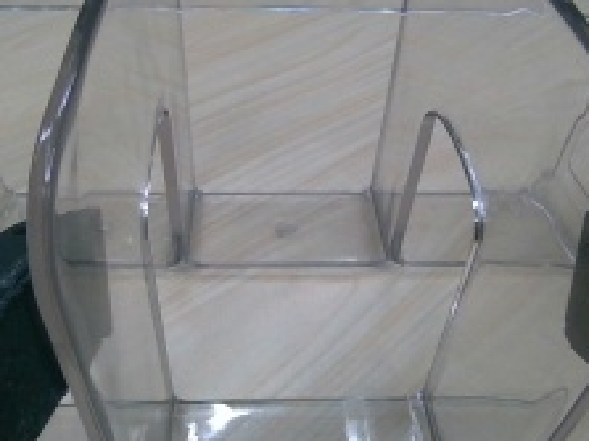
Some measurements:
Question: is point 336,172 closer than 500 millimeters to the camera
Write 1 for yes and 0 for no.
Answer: 1

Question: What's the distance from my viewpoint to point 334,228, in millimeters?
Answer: 240 millimeters

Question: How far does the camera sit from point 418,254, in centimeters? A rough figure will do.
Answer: 23 centimeters

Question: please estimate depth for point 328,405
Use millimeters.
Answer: 184 millimeters

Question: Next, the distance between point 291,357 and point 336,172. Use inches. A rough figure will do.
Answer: 4 inches

